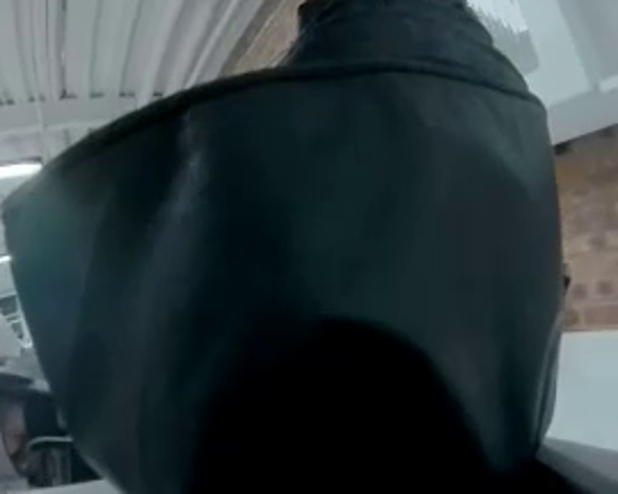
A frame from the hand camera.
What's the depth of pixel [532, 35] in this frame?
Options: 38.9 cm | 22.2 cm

38.9 cm

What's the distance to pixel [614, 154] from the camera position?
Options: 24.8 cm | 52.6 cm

52.6 cm

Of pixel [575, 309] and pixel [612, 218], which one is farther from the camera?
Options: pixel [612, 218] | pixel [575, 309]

pixel [575, 309]

